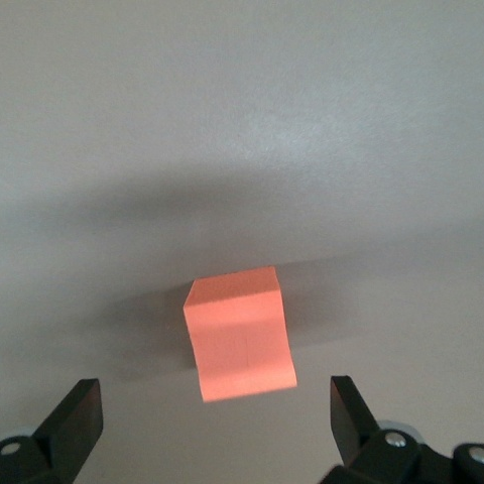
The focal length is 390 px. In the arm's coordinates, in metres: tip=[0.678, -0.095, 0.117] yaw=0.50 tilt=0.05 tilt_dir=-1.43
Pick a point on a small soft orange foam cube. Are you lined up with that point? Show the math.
Small soft orange foam cube: pixel (234, 313)
Where the gripper would land: (225, 323)
Error right in the image ≈ 0.005 m
Error up in the image ≈ 0.007 m
Image right, in the arm's axes = (cos(yaw), sin(yaw)) = (cos(0.50), sin(0.50)) = (0.878, 0.479)
Image up, in the arm's axes = (-sin(yaw), cos(yaw)) = (-0.479, 0.878)
Move = error right · image right + error up · image up = 0.005 · (0.878, 0.479) + 0.007 · (-0.479, 0.878) = (0.001, 0.009) m
Goal = tip + move = (0.678, -0.095) + (0.001, 0.009) = (0.679, -0.086) m
Length of the move = √(0.001² + 0.009²) = 0.009 m
Lined up (within 0.02 m)? 0.009 < 0.02, so yes
